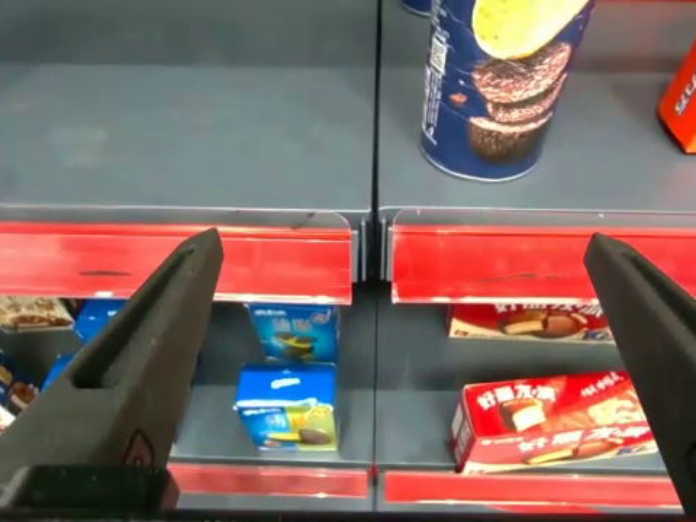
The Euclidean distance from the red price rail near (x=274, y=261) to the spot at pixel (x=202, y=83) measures 15 centimeters.
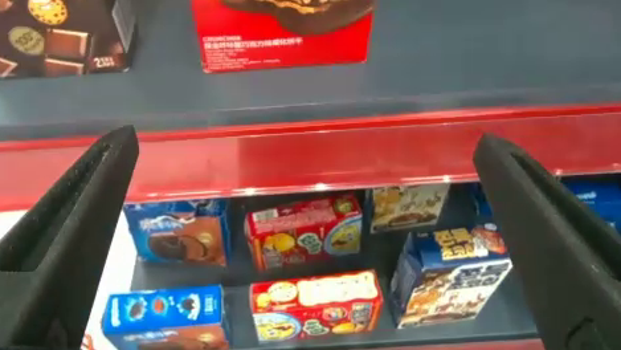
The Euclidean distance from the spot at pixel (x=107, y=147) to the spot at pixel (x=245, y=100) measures 13 centimeters.
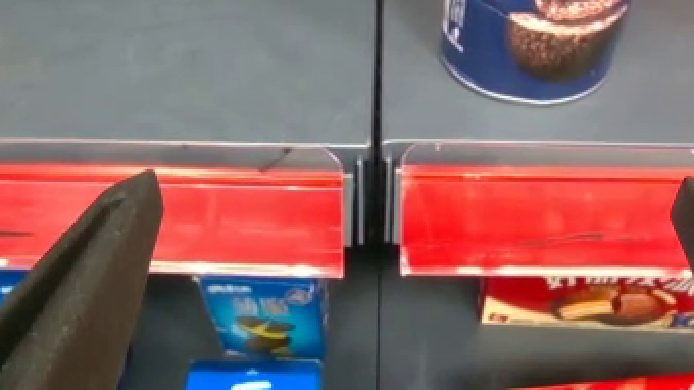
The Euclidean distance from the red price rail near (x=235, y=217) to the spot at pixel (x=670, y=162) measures 15 centimeters.
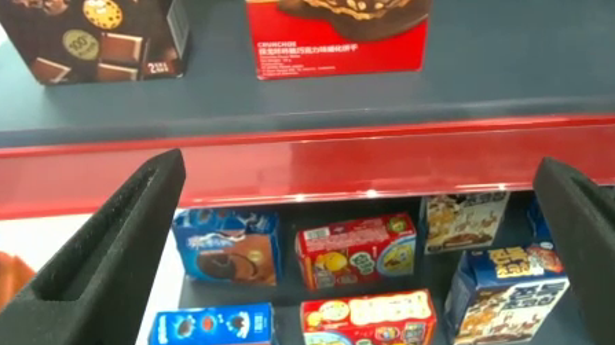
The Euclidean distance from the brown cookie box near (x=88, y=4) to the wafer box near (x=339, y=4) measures 13 centimeters.
